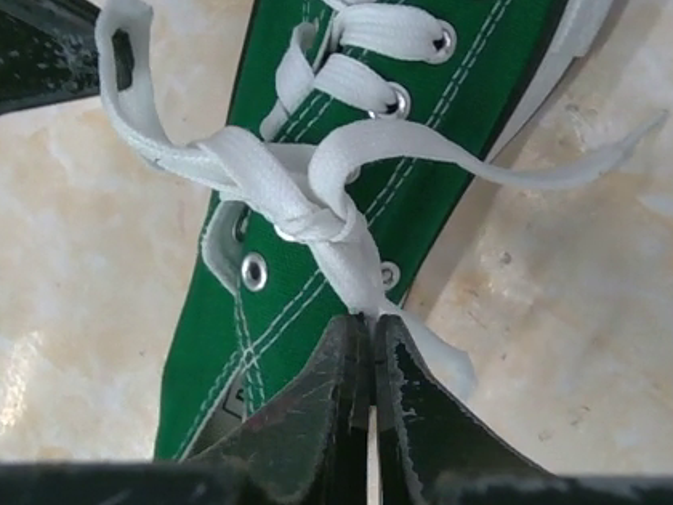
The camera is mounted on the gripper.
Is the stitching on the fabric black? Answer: No, the stitching is a pale, whitish colour.
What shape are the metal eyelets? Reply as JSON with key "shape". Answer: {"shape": "round"}
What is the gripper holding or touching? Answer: a white lace
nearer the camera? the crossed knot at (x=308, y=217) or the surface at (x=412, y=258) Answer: The crossed knot at (x=308, y=217)
